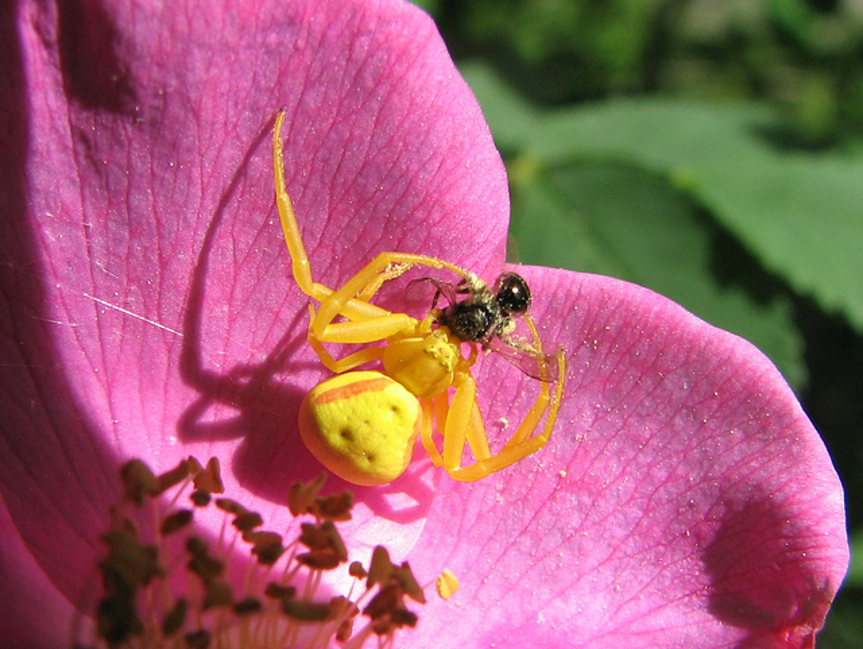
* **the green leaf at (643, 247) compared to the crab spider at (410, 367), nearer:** the crab spider
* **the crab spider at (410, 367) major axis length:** 1.8 centimetres
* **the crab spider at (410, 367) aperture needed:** 1.2 centimetres
